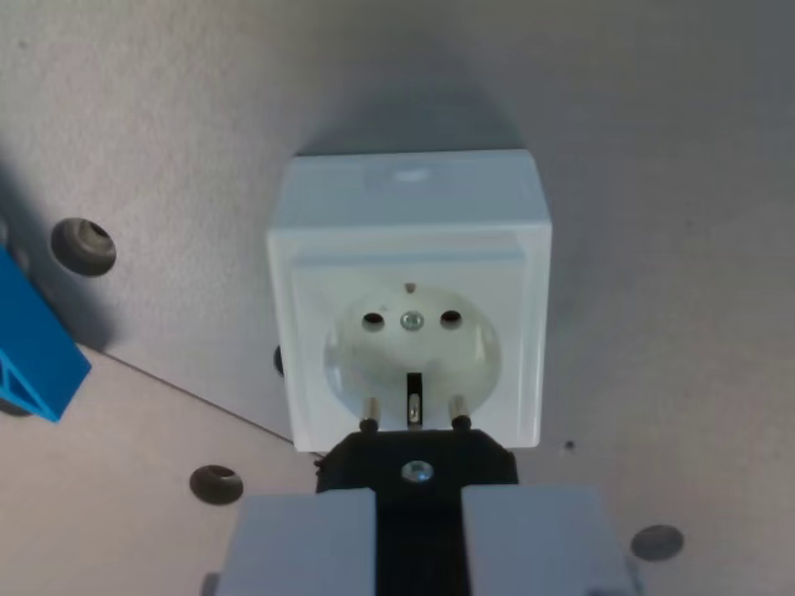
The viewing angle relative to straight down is 30°.
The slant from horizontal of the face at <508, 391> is 9°.
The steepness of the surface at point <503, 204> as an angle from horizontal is 89°.
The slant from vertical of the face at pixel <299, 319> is 75°.
